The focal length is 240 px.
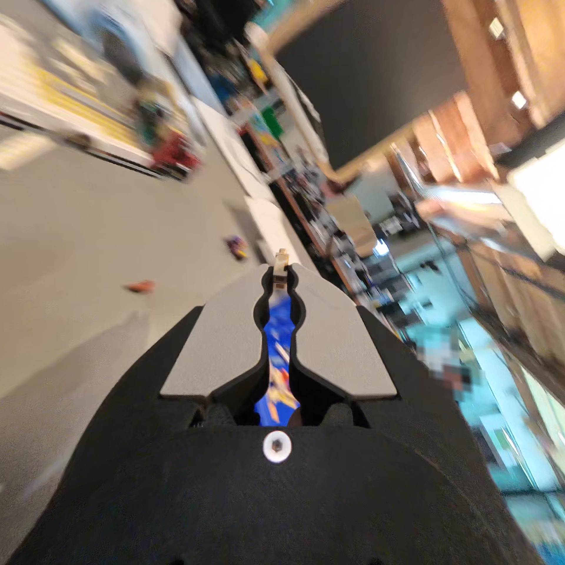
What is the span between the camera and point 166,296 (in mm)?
203

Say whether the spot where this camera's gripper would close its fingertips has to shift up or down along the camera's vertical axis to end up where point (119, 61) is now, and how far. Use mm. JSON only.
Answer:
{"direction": "up", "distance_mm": 272}

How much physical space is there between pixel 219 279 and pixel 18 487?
0.20m

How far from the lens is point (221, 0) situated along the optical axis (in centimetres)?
284.9

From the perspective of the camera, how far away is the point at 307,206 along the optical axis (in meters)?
1.71

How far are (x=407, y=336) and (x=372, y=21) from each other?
4.62 metres

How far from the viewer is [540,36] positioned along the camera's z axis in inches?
87.46

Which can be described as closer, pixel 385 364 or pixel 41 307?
pixel 385 364

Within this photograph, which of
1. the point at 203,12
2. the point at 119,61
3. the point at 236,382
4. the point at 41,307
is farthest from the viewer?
the point at 203,12

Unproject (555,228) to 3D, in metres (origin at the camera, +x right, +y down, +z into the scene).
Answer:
(0.606, -0.119, 0.527)

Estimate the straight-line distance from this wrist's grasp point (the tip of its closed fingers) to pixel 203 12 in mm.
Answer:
4413

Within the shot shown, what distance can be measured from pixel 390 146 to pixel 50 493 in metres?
0.68

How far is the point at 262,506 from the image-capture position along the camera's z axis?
0.138 feet

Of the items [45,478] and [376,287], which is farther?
[376,287]

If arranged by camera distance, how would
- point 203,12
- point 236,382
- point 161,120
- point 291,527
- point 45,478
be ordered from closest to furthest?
point 291,527 → point 236,382 → point 45,478 → point 161,120 → point 203,12

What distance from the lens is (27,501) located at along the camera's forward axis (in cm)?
9.8

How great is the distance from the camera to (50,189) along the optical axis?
161mm

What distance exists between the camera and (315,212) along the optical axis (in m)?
2.24

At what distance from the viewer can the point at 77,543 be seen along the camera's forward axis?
38 millimetres

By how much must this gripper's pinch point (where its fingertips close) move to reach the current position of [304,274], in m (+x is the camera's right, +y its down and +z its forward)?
(0.012, 0.005, -0.028)

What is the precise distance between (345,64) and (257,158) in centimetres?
137.4

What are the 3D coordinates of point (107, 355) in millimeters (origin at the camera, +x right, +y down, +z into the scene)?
(-108, 45, 146)

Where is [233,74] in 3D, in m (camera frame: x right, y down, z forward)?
(-0.749, -3.180, 3.626)

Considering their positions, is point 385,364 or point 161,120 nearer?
point 385,364

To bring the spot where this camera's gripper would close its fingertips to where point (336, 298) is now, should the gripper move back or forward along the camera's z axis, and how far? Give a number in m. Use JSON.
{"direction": "back", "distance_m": 0.045}

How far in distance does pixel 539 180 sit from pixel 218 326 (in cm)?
76.3

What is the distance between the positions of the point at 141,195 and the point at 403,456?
272mm
